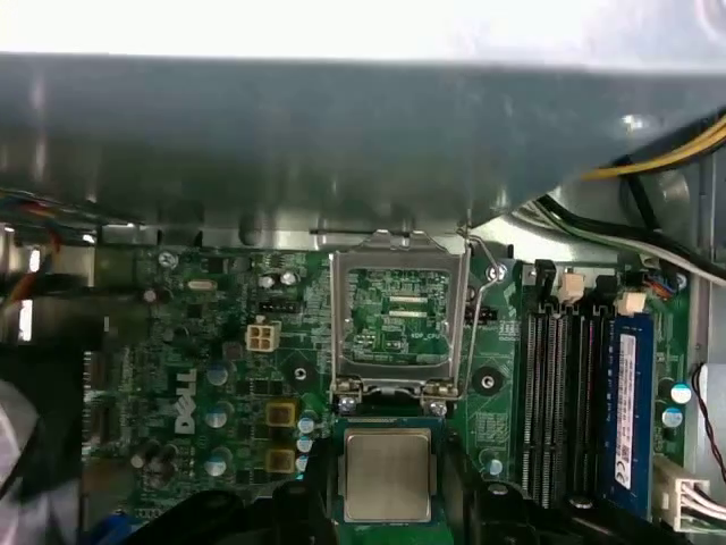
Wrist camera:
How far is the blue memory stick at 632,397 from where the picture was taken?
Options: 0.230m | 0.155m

0.155m

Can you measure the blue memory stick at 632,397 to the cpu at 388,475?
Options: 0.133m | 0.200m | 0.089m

0.089m

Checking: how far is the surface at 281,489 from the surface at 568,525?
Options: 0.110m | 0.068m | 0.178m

0.068m

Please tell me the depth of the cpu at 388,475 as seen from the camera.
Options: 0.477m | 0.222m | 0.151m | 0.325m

0.151m

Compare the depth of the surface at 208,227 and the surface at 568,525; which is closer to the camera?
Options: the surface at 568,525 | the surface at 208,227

the surface at 568,525

